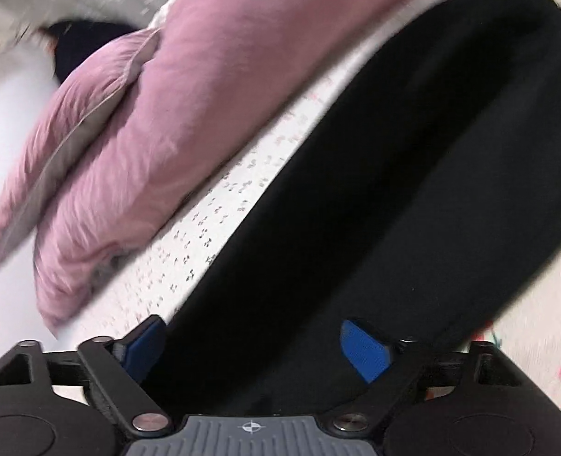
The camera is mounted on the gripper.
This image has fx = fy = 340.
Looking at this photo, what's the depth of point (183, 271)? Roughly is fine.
34 centimetres from the camera.
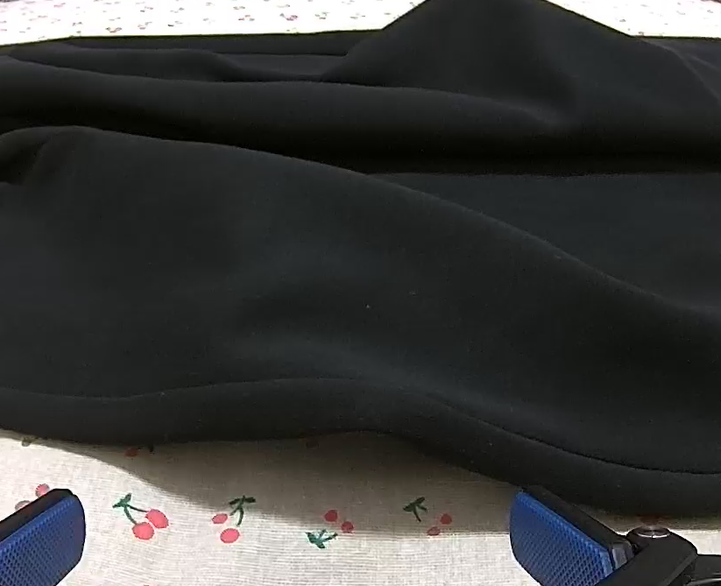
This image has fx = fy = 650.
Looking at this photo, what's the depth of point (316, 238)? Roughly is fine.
23 centimetres from the camera.
